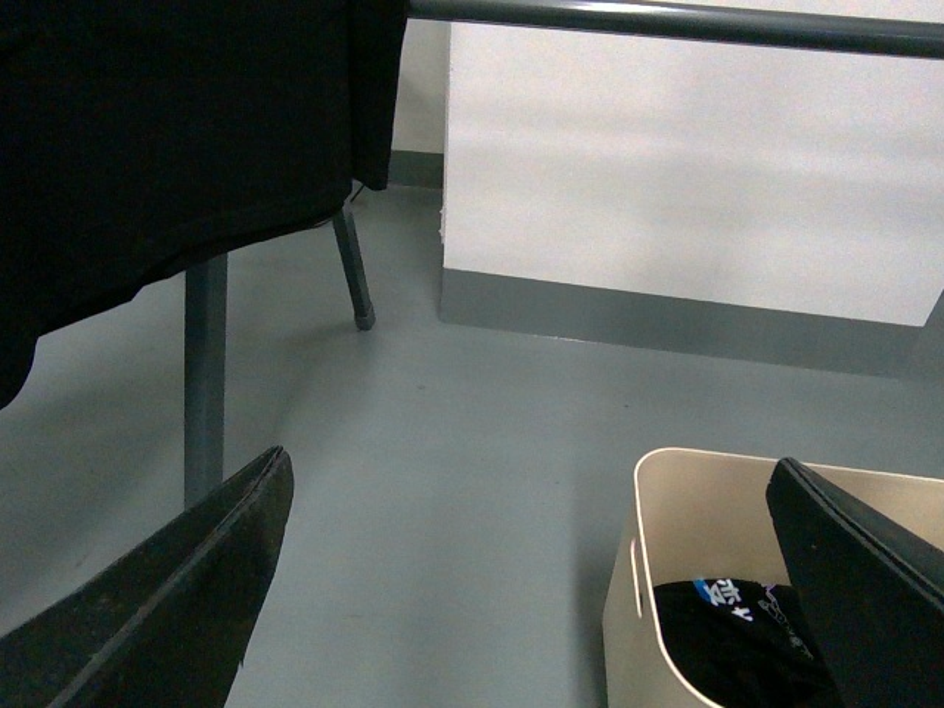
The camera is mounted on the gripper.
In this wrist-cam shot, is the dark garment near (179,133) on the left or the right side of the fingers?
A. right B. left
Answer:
B
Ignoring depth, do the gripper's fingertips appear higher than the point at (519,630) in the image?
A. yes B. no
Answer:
A
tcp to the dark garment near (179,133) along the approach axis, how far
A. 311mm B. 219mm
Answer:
A
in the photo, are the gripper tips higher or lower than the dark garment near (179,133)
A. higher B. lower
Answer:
B
